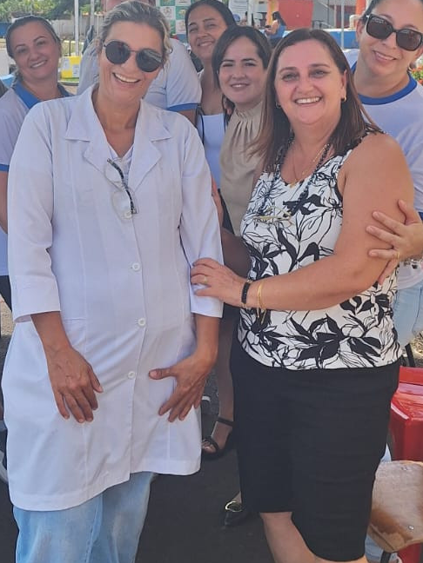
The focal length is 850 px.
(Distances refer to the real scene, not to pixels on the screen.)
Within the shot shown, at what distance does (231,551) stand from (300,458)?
3.85 ft

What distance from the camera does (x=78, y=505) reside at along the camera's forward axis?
6.83ft

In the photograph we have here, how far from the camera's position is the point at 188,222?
2144 millimetres

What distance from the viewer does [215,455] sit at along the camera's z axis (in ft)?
12.1

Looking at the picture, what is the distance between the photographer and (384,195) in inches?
76.5

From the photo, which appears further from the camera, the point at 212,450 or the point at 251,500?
the point at 212,450

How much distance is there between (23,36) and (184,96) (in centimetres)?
64

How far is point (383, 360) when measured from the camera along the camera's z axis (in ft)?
6.87

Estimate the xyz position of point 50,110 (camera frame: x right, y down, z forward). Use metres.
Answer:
(-0.38, -0.40, 1.96)

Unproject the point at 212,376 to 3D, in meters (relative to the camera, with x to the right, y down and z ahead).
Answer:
(0.00, 0.50, 4.82)

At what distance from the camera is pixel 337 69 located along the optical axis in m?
2.01

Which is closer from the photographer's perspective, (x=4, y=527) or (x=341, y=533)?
(x=341, y=533)

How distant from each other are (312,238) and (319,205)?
8 centimetres

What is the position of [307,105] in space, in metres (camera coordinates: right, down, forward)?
(0.23, -0.42, 2.00)

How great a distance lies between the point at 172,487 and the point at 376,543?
1.24m

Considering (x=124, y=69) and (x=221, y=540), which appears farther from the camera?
(x=221, y=540)

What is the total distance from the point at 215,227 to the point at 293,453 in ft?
1.86

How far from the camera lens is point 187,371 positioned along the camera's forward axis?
2140mm

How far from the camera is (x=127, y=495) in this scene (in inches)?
89.3

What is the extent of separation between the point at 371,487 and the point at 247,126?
1.29 meters

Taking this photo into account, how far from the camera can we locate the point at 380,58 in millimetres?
2668

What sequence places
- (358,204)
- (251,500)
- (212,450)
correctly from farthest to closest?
(212,450), (251,500), (358,204)

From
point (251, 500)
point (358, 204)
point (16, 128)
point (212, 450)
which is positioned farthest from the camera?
point (212, 450)
